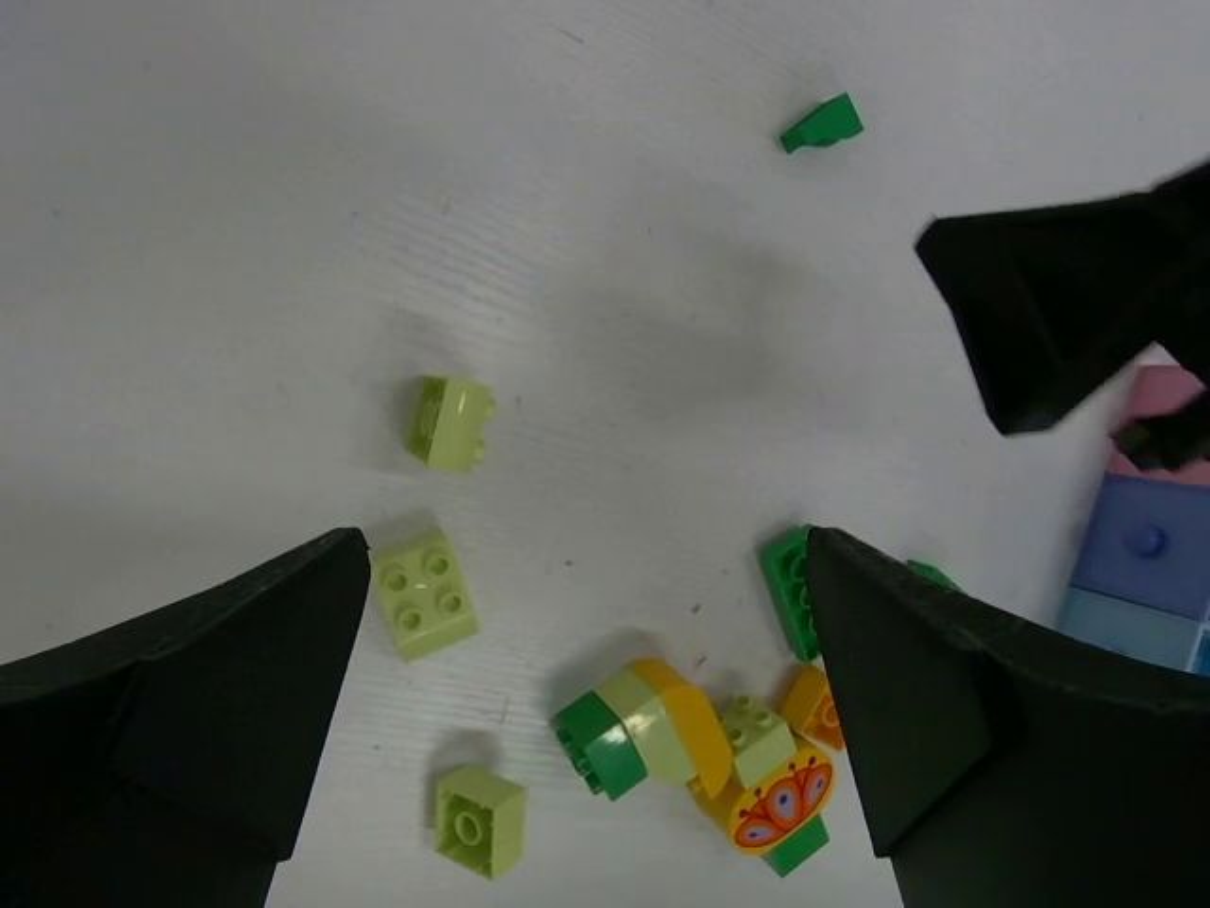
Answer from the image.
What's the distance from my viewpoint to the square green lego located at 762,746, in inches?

13.4 in.

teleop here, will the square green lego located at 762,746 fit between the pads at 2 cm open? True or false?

false

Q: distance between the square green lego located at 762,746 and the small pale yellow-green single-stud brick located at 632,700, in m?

Roughly 0.072 m in a straight line.

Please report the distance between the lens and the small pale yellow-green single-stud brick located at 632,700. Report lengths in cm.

I'd estimate 31.6 cm.

